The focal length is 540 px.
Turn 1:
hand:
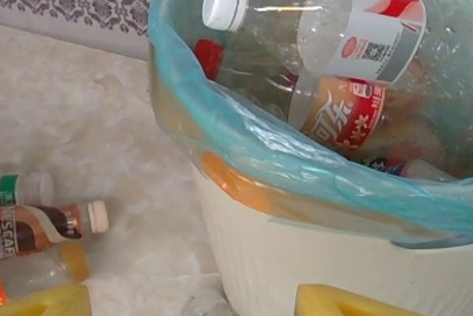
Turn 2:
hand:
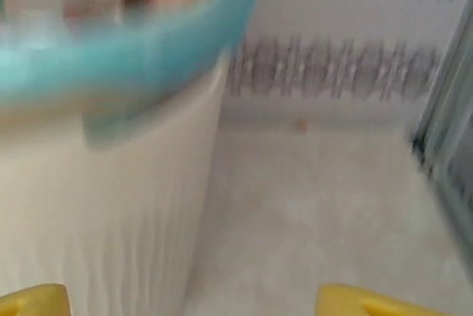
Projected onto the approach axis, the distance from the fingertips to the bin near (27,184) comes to 113 millimeters.
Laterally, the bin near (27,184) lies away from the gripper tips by 66 millimeters left.
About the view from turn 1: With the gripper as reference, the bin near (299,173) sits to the right.
